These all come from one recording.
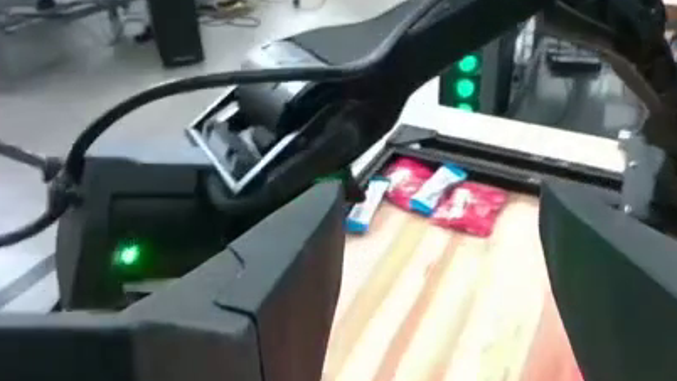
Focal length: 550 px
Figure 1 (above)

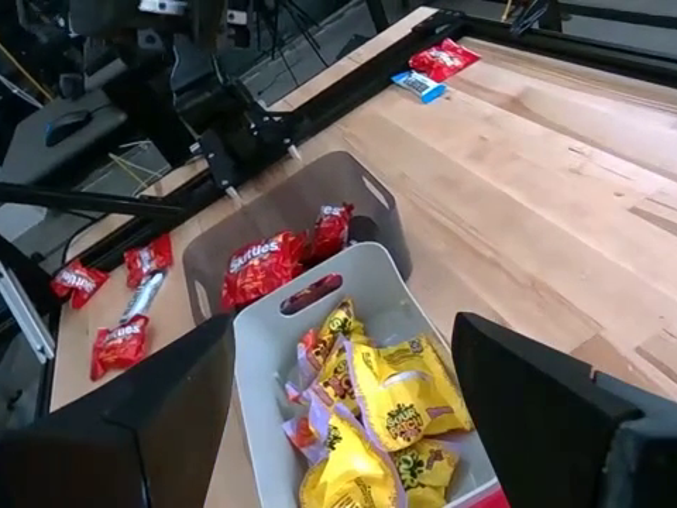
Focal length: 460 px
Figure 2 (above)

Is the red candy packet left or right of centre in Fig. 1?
right
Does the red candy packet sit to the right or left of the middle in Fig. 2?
left
